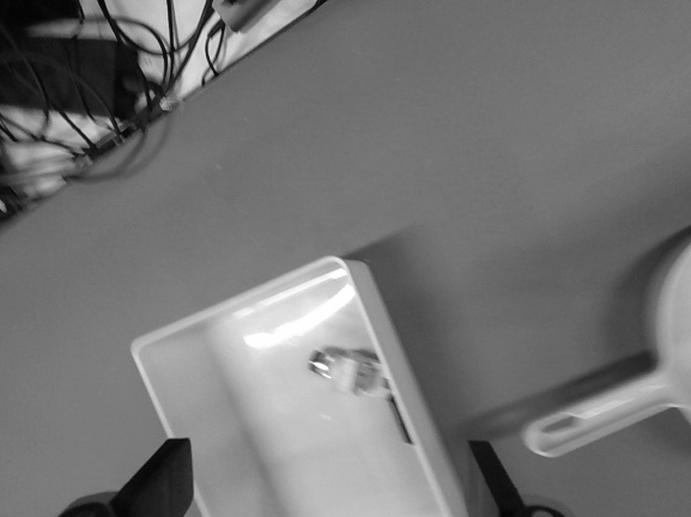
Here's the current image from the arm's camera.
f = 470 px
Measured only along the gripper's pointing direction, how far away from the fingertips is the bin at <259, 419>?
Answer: 37.2 cm
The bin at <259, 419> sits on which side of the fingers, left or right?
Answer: Left
